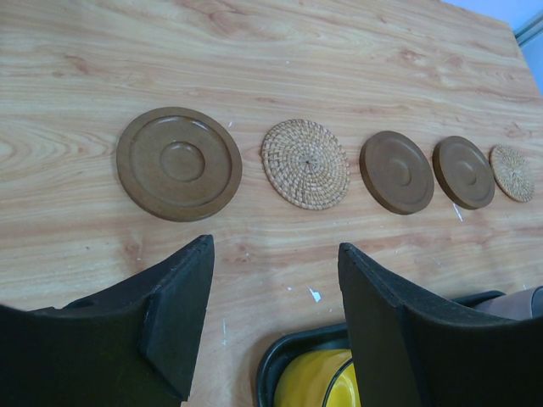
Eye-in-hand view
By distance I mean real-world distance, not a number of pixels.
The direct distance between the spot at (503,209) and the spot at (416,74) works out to 24.1 cm.
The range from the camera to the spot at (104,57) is 30.7 cm.
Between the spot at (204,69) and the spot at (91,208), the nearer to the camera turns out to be the spot at (91,208).
